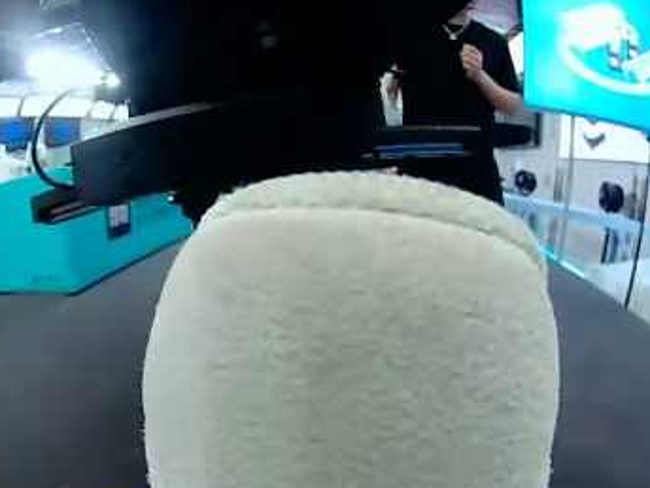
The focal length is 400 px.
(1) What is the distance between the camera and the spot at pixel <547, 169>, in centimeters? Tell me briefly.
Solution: It's roughly 428.4 cm from the lens.
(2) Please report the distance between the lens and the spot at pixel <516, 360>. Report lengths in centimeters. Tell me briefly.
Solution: About 4.4 cm.
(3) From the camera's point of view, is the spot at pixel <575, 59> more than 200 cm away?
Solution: No
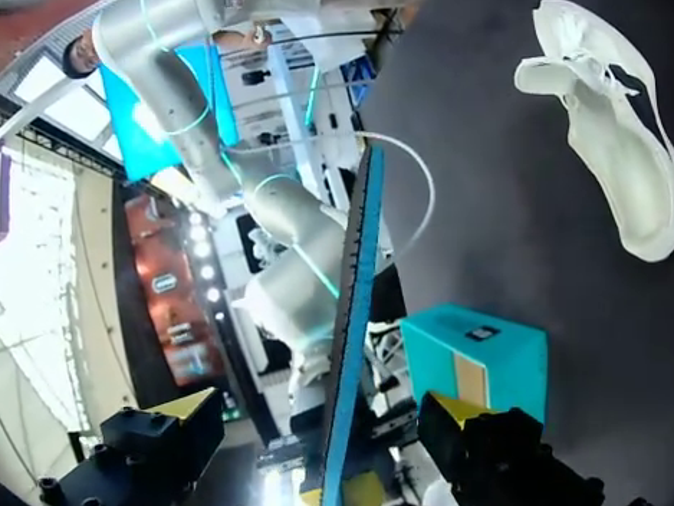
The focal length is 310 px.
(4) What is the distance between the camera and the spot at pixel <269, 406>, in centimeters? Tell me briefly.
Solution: It's roughly 569.2 cm from the lens.
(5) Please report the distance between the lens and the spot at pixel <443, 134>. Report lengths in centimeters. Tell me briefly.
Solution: About 56.9 cm.
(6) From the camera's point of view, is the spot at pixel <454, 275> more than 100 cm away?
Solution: No
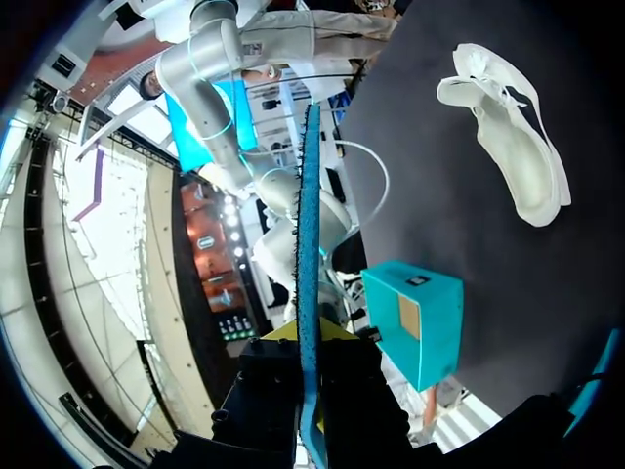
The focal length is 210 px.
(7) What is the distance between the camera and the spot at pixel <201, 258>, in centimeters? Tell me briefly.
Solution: It's roughly 559.5 cm from the lens.
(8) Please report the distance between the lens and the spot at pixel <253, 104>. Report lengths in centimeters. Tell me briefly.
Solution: About 319.8 cm.
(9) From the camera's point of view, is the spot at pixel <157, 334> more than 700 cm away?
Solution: No
